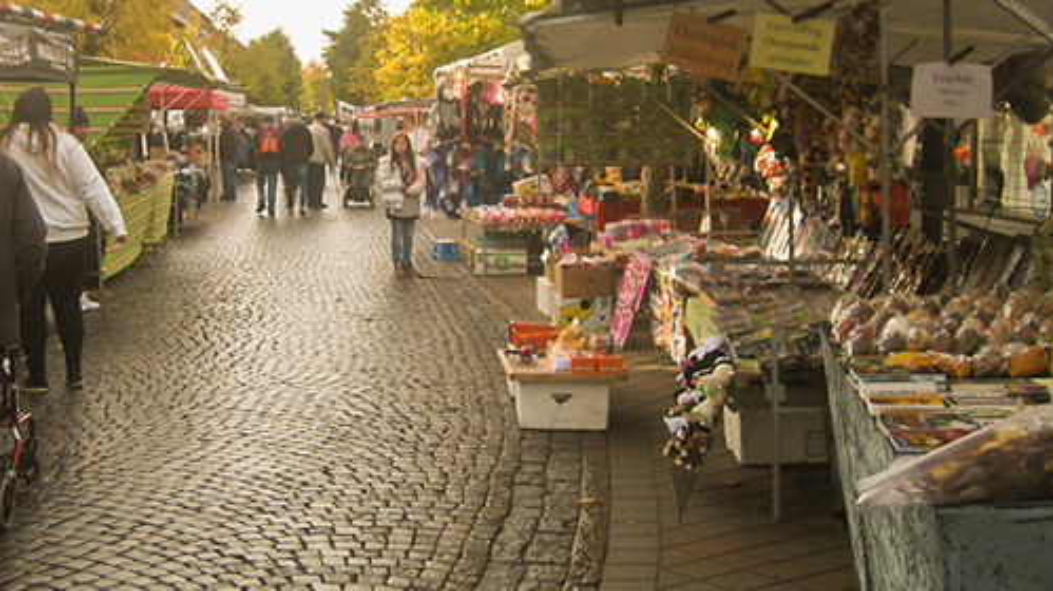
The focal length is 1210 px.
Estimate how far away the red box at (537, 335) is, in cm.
801.6
